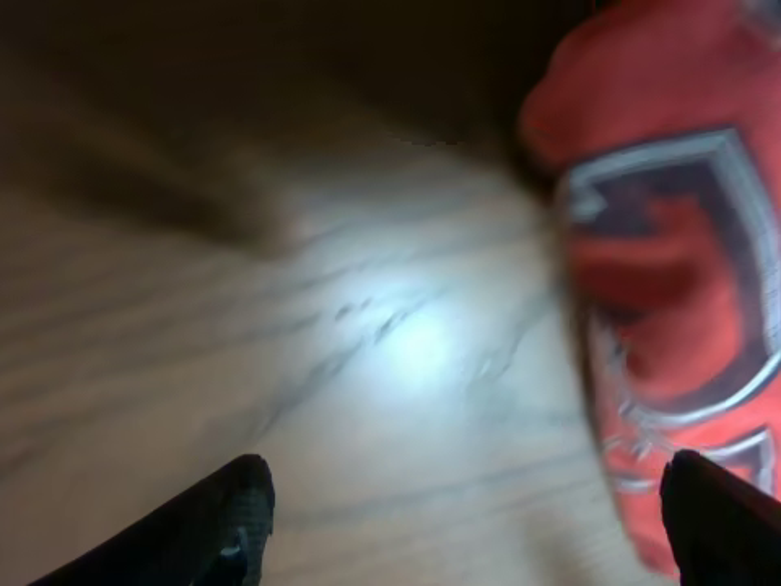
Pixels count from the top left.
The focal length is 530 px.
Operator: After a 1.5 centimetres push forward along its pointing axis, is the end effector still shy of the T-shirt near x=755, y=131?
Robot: yes
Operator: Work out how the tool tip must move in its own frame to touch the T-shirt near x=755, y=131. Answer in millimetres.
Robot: right 51 / up 57 / forward 25
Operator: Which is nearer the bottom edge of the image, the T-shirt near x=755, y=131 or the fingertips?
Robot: the fingertips
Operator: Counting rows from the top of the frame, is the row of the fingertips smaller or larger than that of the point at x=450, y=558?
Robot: smaller
